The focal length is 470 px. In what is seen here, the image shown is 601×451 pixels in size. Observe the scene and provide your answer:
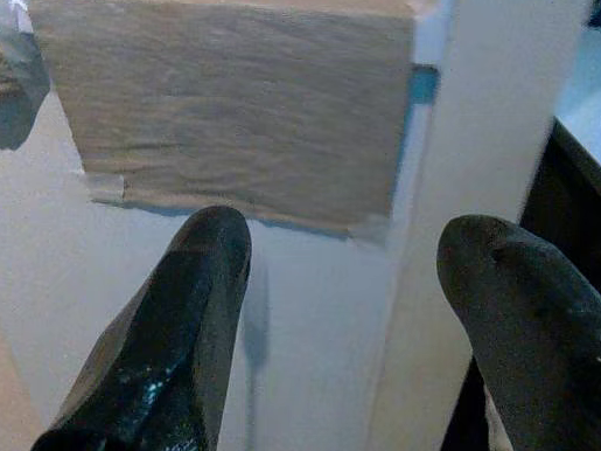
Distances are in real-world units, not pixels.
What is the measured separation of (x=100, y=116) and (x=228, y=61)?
0.142 m

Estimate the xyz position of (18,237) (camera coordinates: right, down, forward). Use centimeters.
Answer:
(-32.7, 1.4, 55.3)

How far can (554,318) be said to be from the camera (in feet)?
0.214

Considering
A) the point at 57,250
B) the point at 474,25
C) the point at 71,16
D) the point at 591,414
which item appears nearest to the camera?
the point at 591,414

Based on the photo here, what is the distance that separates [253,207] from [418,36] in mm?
207

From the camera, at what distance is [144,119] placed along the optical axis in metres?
0.419

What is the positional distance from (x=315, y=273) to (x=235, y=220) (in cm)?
38.0

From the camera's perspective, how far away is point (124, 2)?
1.197 ft

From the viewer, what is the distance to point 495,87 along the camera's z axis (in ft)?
1.085

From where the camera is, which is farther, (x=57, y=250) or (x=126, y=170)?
(x=57, y=250)

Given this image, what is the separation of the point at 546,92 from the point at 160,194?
0.346 m

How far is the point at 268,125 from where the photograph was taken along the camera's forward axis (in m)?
0.388

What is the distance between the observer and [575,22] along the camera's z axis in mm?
299

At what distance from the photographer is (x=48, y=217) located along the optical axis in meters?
0.524

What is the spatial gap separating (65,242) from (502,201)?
0.458 m

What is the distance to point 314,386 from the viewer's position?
56.0 cm

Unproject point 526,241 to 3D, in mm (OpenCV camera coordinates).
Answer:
(39, 3, 80)

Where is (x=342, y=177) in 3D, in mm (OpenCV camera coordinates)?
(35, -41, 397)

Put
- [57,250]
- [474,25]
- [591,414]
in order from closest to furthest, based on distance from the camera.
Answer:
[591,414]
[474,25]
[57,250]

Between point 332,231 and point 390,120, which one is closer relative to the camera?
point 390,120

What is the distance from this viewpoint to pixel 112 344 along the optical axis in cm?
6.3

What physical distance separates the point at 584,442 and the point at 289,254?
407 mm

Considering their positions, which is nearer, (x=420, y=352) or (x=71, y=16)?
(x=71, y=16)
